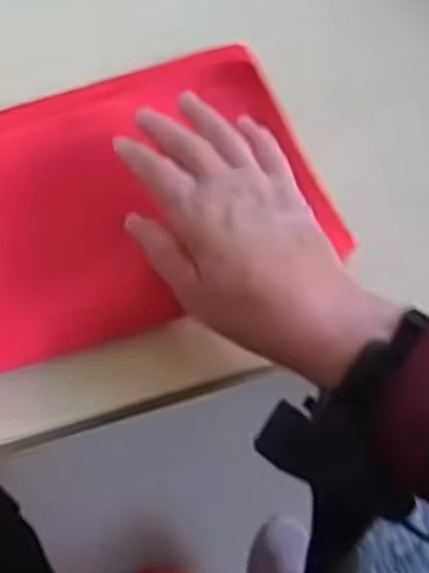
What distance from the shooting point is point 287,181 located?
0.435 m

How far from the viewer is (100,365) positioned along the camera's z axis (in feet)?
1.479

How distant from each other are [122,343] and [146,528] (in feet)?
2.797

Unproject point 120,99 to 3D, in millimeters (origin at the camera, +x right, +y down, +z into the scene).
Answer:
(-57, -112, 476)

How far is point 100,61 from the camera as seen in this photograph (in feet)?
2.456

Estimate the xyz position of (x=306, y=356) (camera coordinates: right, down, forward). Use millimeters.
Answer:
(40, 30, 375)

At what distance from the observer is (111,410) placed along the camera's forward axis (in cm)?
45.0

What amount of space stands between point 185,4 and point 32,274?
0.381 meters

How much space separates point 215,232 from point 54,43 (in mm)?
444

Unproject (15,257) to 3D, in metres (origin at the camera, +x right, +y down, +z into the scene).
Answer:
(-0.110, -0.016, 0.443)

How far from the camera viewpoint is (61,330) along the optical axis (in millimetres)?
435

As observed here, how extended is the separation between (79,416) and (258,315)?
0.129 m

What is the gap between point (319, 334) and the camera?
0.373 meters

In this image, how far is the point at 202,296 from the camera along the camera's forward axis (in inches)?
15.45

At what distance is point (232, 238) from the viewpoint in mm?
386

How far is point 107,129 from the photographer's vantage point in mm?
462
